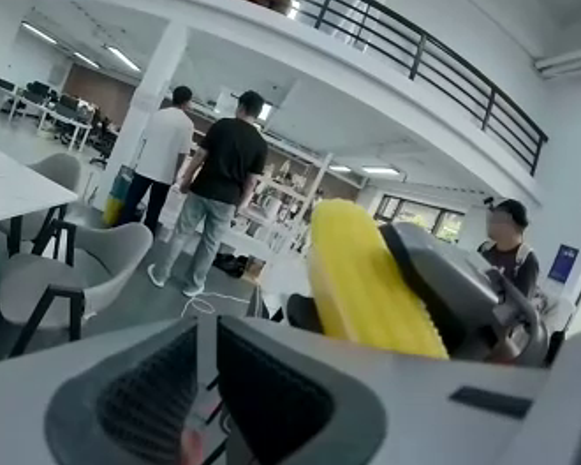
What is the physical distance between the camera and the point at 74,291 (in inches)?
26.09

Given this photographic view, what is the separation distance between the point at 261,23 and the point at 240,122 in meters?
1.34

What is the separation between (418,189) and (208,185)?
514.3 cm

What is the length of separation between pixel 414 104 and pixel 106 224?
3.65 metres

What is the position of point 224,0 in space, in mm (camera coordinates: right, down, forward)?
(-526, -2396, 2087)

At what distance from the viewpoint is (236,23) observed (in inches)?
88.81

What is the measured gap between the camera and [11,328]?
32.64 inches

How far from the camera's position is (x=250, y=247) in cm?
324.1

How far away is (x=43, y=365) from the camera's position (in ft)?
0.17

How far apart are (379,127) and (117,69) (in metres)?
5.16

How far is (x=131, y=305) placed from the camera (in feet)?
5.82

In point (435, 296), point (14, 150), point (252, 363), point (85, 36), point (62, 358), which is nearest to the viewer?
point (62, 358)

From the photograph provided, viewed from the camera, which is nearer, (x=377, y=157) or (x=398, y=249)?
(x=398, y=249)

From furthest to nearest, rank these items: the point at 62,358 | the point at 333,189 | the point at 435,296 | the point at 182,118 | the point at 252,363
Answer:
the point at 333,189 > the point at 182,118 > the point at 435,296 > the point at 252,363 > the point at 62,358

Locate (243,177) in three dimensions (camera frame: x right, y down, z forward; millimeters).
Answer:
(-347, -424, 2002)

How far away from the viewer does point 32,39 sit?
2.84 metres

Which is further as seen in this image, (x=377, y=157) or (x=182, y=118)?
(x=377, y=157)

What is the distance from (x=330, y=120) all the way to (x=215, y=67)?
2.09 meters

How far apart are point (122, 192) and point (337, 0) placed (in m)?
3.33

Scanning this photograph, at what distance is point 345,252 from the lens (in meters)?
0.15

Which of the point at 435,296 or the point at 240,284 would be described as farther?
the point at 240,284

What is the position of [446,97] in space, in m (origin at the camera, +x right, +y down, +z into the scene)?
(2.091, -1.597, 3.138)

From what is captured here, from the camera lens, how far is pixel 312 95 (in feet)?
10.92
